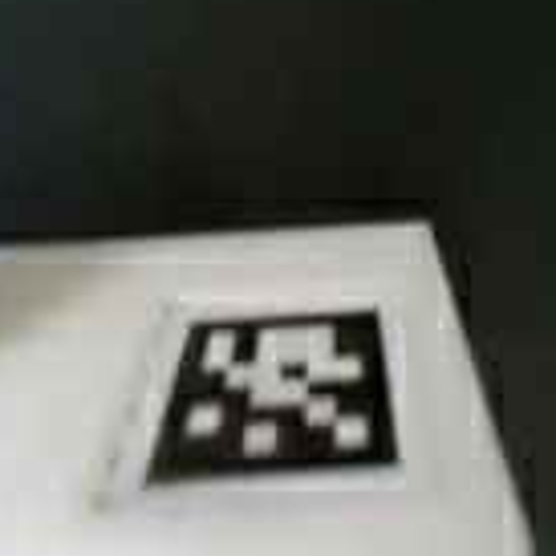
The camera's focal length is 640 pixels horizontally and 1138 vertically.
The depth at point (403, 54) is ten centimetres.
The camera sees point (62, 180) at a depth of ten centimetres.
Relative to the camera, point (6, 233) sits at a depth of eleven centimetres.
